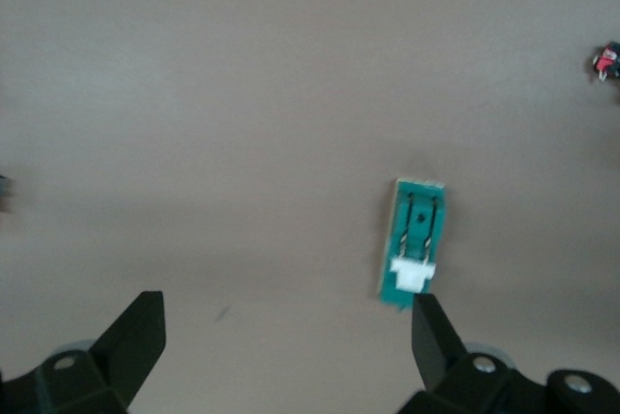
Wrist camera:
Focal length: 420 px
What distance is the switch at (x=414, y=256) from the robot's fingertips? (Unit: mm) -> 250
